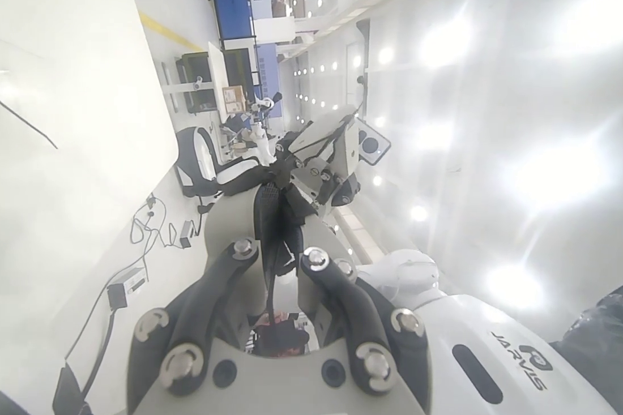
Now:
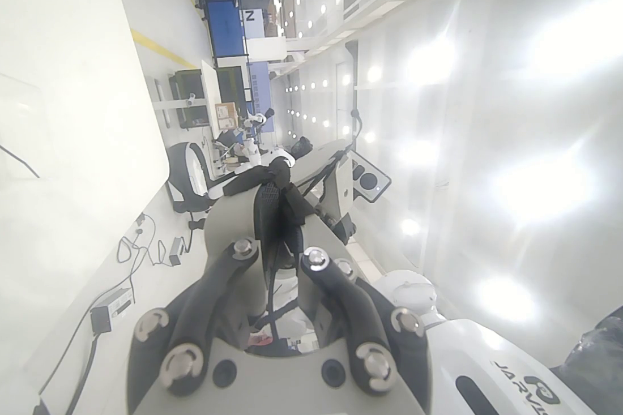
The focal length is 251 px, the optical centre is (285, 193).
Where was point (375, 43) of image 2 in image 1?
[388, 22]
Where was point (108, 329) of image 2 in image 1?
[124, 304]
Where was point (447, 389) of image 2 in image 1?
[443, 355]
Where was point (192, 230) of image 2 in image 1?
[201, 214]
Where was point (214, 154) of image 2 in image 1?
[222, 140]
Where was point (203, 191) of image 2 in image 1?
[212, 175]
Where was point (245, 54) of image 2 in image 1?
[252, 35]
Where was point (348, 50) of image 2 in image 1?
[359, 30]
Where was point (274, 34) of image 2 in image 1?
[283, 14]
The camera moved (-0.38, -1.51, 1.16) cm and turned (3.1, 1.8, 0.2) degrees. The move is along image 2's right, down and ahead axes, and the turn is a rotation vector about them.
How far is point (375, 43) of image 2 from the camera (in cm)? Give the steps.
Same point in image 1: (388, 22)
Lens distortion: small
Without the rotation = (388, 22) rotated by (-3.1, -1.8, -0.2) degrees = (375, 43)
Shift in x = 375 - 375 = 0 px, too small to triangulate
Depth by eye ≈ 528.7 cm
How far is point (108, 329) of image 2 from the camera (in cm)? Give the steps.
Same point in image 1: (124, 304)
Lens distortion: small
Without the rotation = (124, 304) rotated by (-3.1, -1.8, -0.2) degrees = (109, 324)
Shift in y = 324 - 329 = -5 px, too small to triangulate
Depth by eye ≈ 127.4 cm
